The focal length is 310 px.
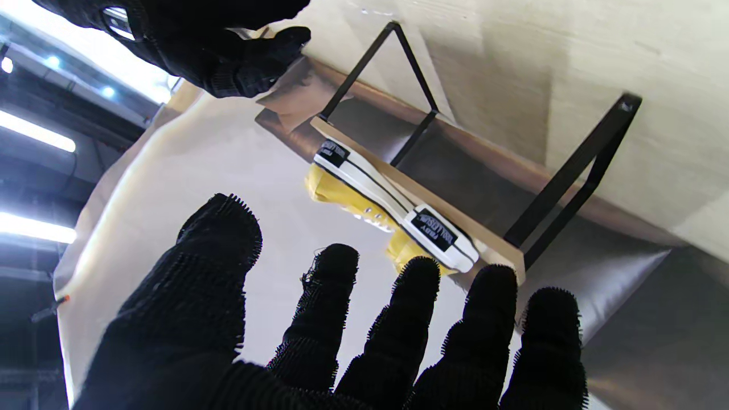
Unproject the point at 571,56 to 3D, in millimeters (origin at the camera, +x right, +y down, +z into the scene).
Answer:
(175, -131, 251)

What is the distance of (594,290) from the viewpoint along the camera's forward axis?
15.81 inches

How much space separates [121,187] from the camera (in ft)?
2.705

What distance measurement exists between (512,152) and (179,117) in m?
0.809

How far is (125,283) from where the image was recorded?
737 mm

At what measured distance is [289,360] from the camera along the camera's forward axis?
10.7 centimetres

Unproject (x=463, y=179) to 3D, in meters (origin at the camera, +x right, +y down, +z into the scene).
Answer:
(0.184, -0.065, 0.532)

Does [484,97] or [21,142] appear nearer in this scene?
[484,97]

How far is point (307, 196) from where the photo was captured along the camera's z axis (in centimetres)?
65.1

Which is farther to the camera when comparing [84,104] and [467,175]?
[84,104]

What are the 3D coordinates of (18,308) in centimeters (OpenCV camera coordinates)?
(-236.8, 63.9, 213.4)

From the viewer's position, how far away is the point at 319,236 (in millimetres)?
620

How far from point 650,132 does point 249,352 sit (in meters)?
0.654

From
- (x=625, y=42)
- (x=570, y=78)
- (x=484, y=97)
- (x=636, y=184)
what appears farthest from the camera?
(x=484, y=97)

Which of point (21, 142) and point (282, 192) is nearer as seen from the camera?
point (282, 192)

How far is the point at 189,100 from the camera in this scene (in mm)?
837

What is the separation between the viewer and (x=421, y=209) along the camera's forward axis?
0.923 feet

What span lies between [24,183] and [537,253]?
12.228ft

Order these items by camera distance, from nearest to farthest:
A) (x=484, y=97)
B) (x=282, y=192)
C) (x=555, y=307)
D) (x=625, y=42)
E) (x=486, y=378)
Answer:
(x=486, y=378), (x=555, y=307), (x=625, y=42), (x=484, y=97), (x=282, y=192)

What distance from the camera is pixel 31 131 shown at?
2552mm

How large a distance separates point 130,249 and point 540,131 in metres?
0.888

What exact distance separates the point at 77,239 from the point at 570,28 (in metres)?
1.106

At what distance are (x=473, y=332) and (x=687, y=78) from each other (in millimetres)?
240
